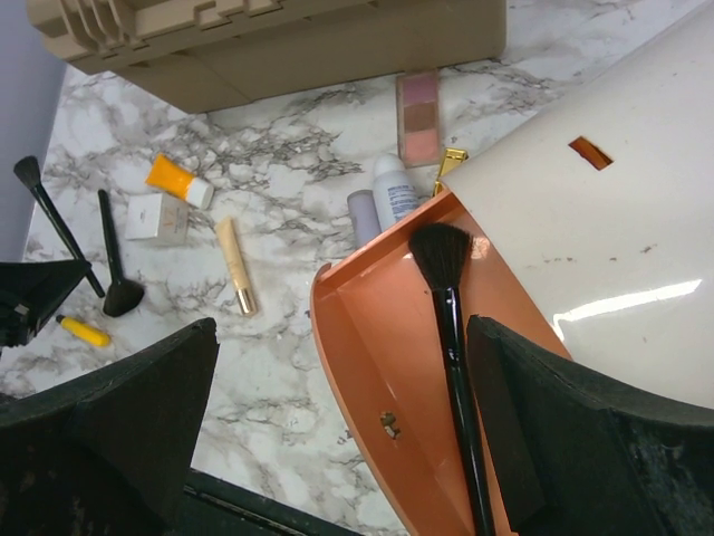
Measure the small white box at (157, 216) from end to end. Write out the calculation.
True span ≈ 6.4 cm
Edge pixels: (154, 245), (160, 194)
Span in the image = sqrt((160 - 154)^2 + (245 - 194)^2) = 51 px
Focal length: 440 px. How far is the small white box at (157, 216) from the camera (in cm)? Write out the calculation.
Depth = focal length * true span / span in the image = 440 * 6.4 / 51 = 55.2 cm
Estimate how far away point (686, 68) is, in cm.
18.4
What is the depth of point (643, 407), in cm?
7.2
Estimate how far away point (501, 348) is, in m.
0.115
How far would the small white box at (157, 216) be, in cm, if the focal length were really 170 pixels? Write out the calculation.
Depth = focal length * true span / span in the image = 170 * 6.4 / 51 = 21.3 cm
